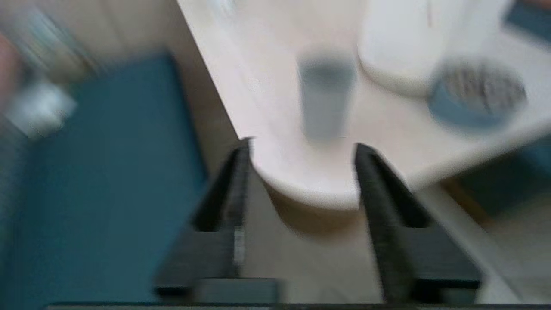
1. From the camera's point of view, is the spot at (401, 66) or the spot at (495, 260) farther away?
the spot at (495, 260)
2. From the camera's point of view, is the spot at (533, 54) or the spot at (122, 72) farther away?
the spot at (122, 72)
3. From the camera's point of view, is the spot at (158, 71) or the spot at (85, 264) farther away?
the spot at (158, 71)
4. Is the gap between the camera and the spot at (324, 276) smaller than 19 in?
no
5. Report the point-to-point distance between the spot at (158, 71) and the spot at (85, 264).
~30.8 in
